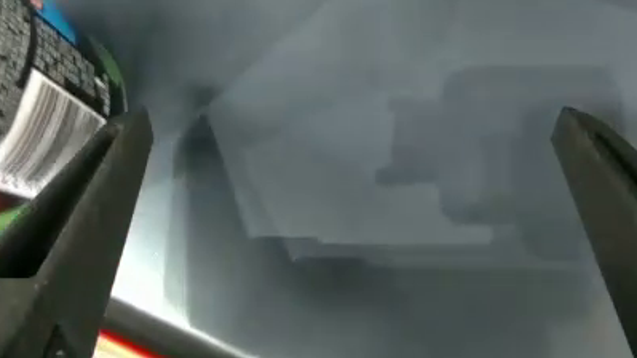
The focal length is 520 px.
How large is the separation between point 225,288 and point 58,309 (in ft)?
0.203

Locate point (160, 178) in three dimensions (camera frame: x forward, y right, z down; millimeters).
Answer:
(149, -45, 0)

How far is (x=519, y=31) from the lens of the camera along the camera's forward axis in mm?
159

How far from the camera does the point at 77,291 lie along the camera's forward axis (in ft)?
0.292

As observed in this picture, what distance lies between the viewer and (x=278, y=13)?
16.1cm

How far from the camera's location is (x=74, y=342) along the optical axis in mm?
88

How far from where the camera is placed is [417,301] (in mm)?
141

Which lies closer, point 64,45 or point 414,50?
point 64,45

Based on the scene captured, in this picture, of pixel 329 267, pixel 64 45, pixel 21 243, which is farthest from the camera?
pixel 329 267

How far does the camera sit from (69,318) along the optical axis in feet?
0.284

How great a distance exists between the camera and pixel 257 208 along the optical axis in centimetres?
14.7

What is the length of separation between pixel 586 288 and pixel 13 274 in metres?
0.134

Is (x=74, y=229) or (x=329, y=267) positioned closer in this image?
(x=74, y=229)

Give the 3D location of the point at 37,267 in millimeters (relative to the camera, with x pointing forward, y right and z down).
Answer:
(86, -46, 14)

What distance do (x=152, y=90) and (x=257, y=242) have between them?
55 millimetres

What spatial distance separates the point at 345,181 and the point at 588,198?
2.42 inches

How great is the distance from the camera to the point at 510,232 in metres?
0.146

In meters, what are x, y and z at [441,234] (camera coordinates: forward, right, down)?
(0.146, 0.034, 0.015)

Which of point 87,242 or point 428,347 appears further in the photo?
point 428,347

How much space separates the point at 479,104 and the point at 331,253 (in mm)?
61

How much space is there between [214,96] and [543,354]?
0.372 feet

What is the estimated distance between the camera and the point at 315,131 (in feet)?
0.498

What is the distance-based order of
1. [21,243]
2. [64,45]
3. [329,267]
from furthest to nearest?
[329,267] → [64,45] → [21,243]
